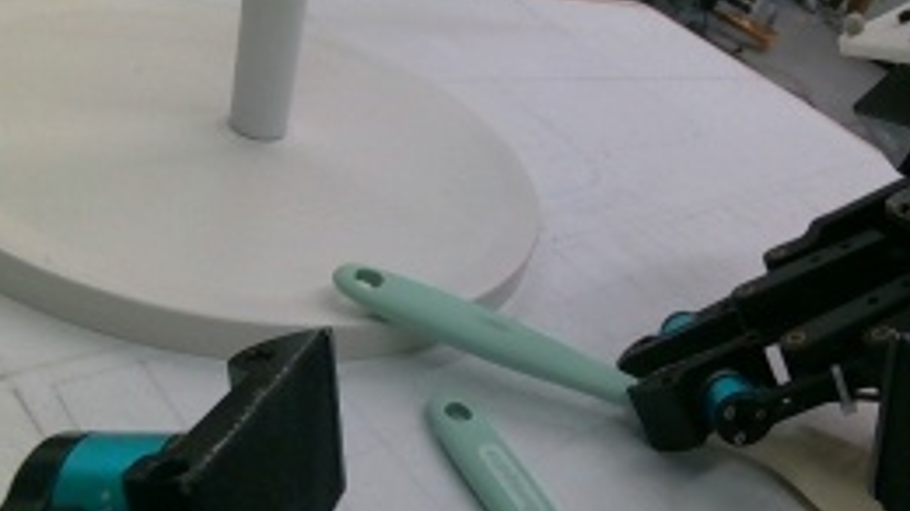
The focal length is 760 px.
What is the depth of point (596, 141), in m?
0.396
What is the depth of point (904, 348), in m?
0.098
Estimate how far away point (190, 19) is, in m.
0.310
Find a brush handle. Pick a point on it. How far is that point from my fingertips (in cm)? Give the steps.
Where the fingertips would meet: pixel (600, 392), depth ≈ 11.4 cm
Brush handle: pixel (407, 302), depth ≈ 20.7 cm
Ahead = object depth - fingertip depth = 20.7 - 11.4 = 9.3 cm
Right of the fingertips ≈ -4.4 cm
Down from the fingertips ≈ -1.8 cm
Total distance = √(ahead² + right² + down²) = √(9.3² + (-4.4)² + (-1.8)²) = 10.4 cm
